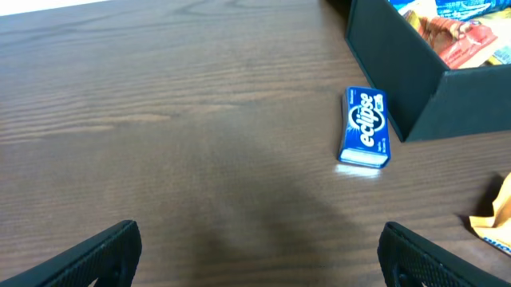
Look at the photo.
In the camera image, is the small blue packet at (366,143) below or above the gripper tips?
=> above
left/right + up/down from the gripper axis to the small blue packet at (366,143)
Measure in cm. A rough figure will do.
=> right 9 centimetres, down 2 centimetres
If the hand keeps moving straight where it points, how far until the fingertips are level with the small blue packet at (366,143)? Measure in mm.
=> 121 millimetres
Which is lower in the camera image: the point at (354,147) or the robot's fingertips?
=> the robot's fingertips
